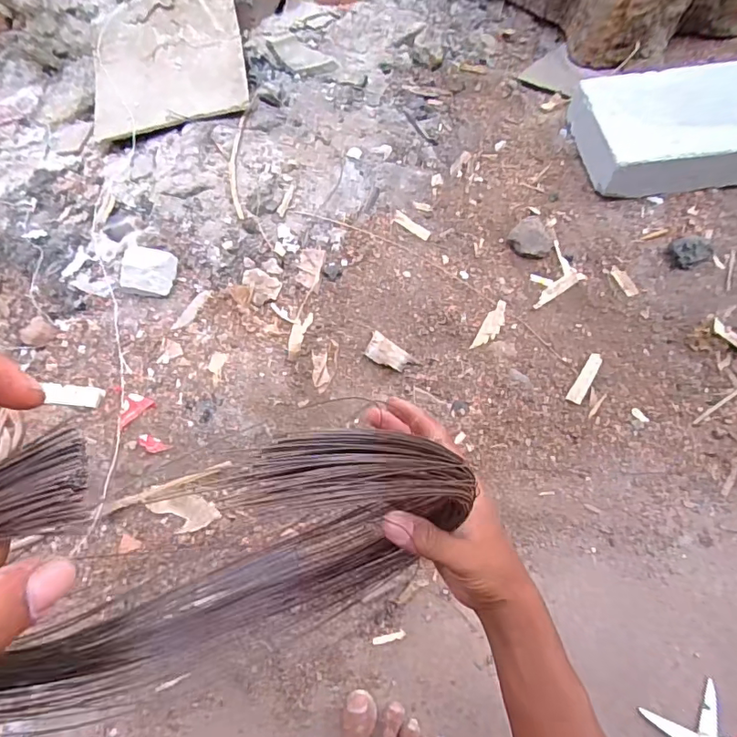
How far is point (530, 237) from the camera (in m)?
0.754
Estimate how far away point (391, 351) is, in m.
0.707
